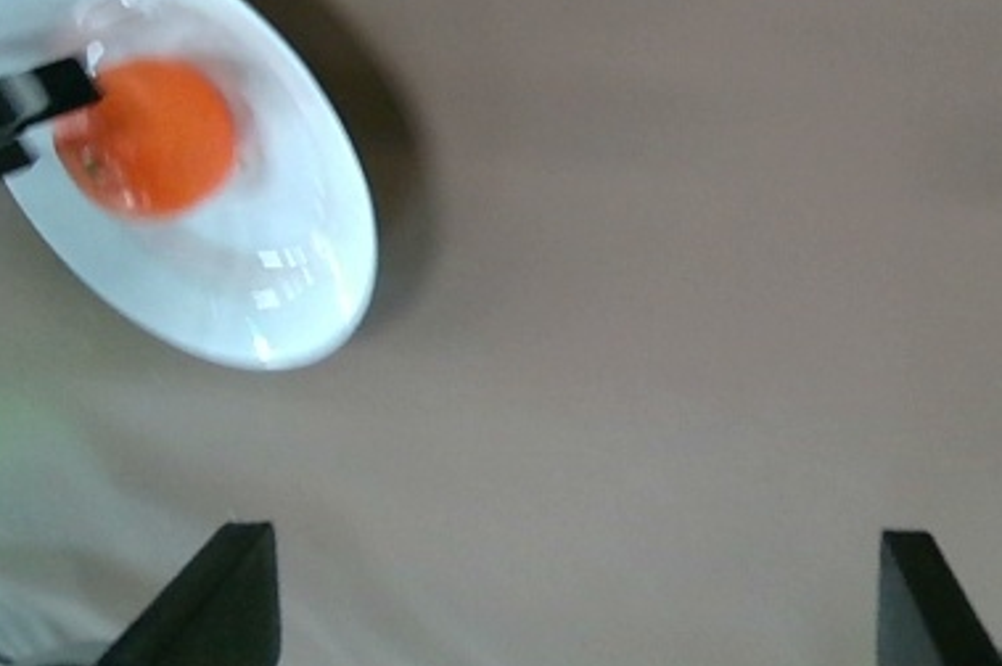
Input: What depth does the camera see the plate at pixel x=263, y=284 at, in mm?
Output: Maybe 514 mm.
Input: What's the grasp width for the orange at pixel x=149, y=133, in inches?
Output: Close to 2.9 in.
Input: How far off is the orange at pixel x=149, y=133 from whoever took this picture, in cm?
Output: About 43.6 cm from the camera.
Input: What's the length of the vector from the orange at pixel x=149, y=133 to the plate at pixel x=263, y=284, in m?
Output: That's roughly 0.109 m.
